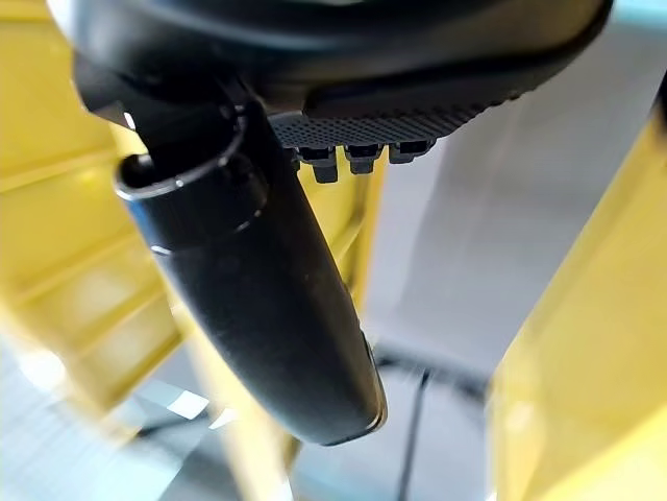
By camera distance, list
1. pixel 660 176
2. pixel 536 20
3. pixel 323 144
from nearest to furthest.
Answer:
pixel 536 20, pixel 323 144, pixel 660 176

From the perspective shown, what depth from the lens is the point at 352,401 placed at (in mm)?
95

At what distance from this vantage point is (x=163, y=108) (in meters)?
0.05

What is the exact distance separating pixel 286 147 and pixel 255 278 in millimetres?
41

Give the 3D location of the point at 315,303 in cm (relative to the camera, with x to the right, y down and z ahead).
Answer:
(-0.4, 1.0, 7.8)

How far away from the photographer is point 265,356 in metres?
0.08

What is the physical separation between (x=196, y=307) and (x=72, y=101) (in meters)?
0.26

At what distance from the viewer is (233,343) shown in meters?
0.07

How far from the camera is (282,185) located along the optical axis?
0.07 m

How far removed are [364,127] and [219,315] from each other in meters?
0.05

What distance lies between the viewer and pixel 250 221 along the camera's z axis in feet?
0.20

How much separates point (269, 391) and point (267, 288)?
3.6cm

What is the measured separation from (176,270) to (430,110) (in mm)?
62

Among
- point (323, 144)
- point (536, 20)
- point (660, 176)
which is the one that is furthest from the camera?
point (660, 176)

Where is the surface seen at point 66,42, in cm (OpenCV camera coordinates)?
(-17.9, -14.7, 20.8)

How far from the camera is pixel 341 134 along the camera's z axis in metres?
0.08

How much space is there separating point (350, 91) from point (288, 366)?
0.07 meters

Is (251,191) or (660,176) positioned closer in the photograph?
(251,191)

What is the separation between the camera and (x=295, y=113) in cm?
6.6

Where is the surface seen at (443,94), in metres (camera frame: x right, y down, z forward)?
(0.022, -0.033, 0.062)

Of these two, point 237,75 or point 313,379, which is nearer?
point 237,75

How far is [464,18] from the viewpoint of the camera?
0.05 meters

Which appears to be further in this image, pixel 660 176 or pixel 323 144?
pixel 660 176
